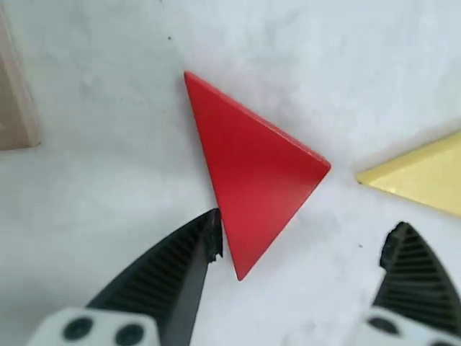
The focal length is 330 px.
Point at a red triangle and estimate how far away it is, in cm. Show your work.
Pixel: (252, 173)
Endpoints: (210, 176), (310, 149)
Apparent span = sqrt((310 - 210)^2 + (176 - 149)^2) = 104 px
Real span: about 4.2 cm
Distance from the camera = focal length * real span / apparent span = 330 * 4.2 / 104 = 13.3 cm
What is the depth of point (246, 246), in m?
0.144
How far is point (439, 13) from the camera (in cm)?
11.7
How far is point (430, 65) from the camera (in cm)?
12.3
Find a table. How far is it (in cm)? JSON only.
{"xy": [108, 180], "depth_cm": 14.4}
